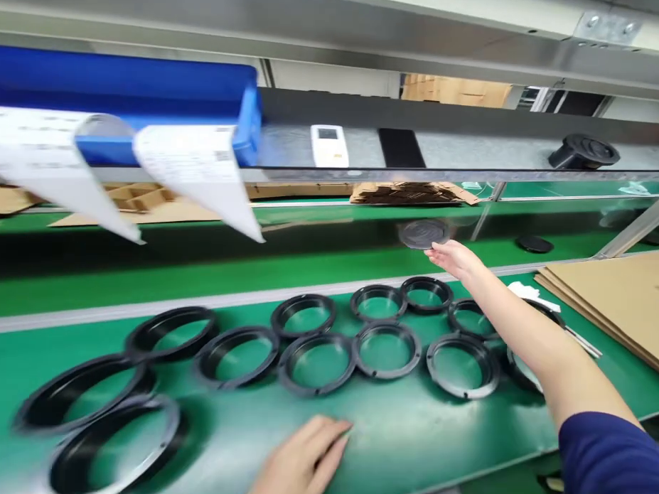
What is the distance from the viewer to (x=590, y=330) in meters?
0.37

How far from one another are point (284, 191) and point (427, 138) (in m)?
0.80

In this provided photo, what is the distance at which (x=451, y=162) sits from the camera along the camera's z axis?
0.38 meters

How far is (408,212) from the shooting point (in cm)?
119.1

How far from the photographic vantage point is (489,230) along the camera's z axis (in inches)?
49.04

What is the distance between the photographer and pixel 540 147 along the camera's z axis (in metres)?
0.41

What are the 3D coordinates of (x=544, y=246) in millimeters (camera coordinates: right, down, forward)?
(743, 0, 627)

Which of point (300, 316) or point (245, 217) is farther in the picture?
point (300, 316)

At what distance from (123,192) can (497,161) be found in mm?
1383

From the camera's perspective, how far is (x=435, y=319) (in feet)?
1.63

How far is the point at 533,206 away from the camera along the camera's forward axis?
1163 millimetres

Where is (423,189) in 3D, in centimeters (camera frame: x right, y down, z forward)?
(42.3, -35.5, 96.7)

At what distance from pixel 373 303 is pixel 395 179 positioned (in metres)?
0.36

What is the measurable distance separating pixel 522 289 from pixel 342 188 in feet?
3.08

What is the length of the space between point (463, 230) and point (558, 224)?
0.81m

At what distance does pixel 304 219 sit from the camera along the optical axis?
1.30m

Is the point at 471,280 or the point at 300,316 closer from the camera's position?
the point at 471,280

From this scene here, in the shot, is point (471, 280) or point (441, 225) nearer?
point (471, 280)

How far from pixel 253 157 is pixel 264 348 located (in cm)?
44.5

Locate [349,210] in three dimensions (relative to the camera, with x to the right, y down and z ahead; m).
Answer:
(0.112, -0.259, 1.242)

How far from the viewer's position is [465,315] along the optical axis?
0.46 meters
